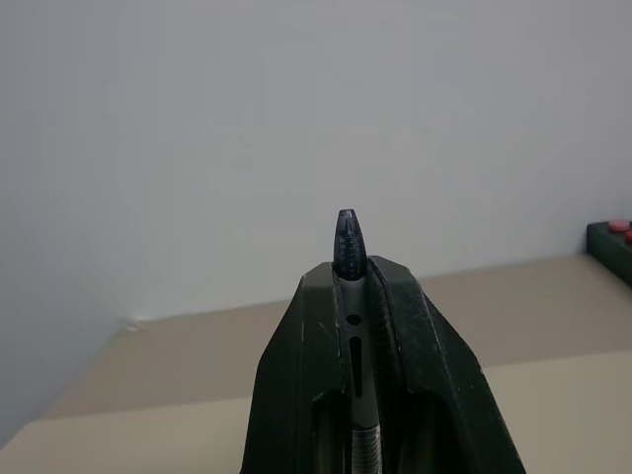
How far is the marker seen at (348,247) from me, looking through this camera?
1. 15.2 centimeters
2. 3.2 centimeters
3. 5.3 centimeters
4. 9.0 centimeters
4
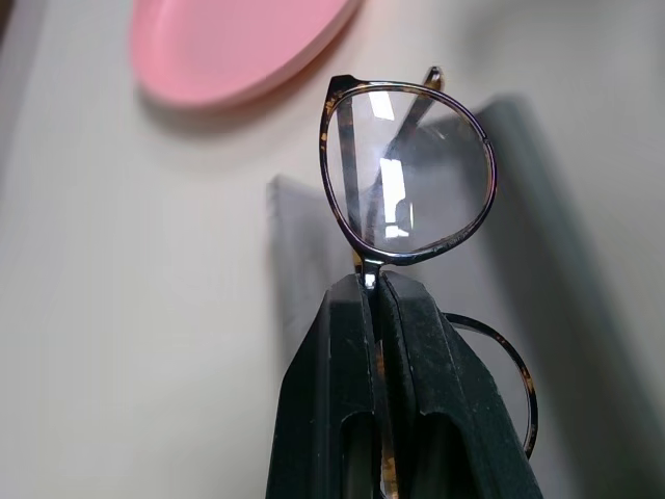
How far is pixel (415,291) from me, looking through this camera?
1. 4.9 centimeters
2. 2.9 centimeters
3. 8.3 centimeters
3
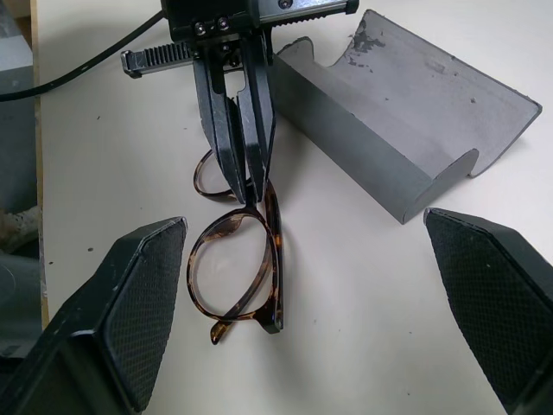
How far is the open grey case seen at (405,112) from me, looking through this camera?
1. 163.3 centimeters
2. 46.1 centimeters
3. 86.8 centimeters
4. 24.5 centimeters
4
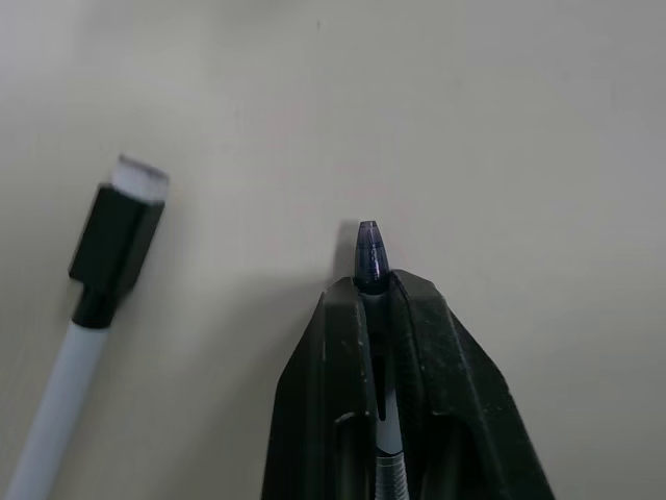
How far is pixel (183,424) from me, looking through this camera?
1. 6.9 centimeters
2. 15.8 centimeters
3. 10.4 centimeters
3
